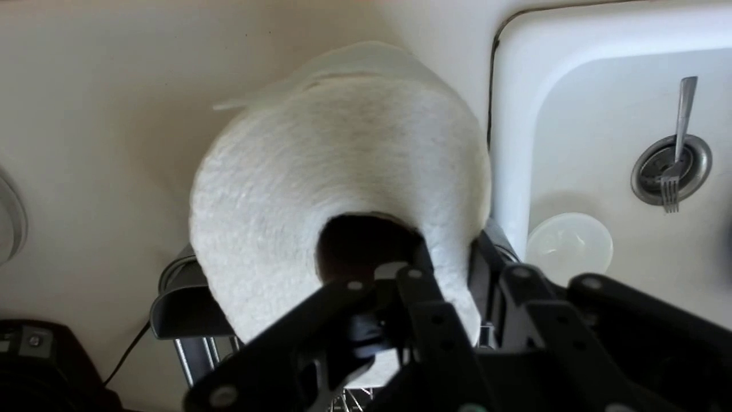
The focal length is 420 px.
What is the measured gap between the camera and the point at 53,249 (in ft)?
1.598

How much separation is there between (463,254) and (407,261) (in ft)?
0.075

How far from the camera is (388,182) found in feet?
0.478

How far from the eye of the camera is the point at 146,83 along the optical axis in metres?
0.406

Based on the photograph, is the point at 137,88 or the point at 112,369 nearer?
the point at 137,88

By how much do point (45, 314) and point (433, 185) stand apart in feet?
1.935

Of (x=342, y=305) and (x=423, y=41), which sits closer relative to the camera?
(x=342, y=305)

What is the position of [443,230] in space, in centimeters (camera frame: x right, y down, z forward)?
(2.7, 0.8, 15.4)

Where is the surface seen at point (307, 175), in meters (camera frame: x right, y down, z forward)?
(-0.021, -0.011, 0.144)

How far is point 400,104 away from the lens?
0.437 feet

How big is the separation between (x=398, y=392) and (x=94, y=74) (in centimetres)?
44.9

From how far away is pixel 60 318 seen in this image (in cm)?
52.9

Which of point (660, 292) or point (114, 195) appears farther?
point (660, 292)

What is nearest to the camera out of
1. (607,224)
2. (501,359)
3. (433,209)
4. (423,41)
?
(501,359)

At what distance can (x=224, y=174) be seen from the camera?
0.142 m

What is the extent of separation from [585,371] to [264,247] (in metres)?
0.112

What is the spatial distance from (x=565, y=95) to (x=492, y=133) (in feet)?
0.774

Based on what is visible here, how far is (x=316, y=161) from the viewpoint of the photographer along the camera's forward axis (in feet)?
0.466

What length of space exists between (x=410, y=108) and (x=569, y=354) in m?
0.083

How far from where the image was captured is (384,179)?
145 mm

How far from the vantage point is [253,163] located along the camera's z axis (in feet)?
0.462

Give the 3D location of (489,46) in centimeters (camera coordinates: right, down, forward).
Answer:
(11.0, -14.9, 38.7)

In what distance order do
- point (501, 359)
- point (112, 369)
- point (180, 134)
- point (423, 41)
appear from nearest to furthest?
point (501, 359), point (423, 41), point (180, 134), point (112, 369)
